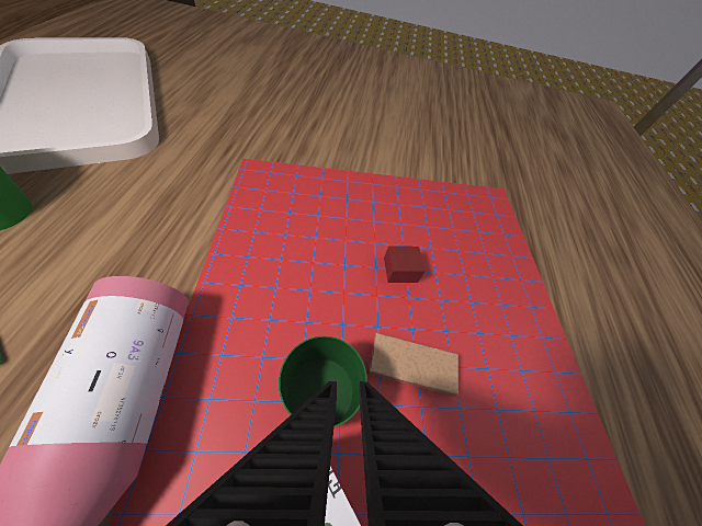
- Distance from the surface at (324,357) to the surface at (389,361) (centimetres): 5.4
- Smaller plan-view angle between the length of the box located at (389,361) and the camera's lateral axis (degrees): 13
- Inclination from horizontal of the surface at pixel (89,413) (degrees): 25
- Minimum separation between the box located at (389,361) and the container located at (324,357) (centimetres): 1.5
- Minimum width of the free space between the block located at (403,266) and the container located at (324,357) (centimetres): 9.4
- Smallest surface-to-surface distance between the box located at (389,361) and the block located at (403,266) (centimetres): 5.8
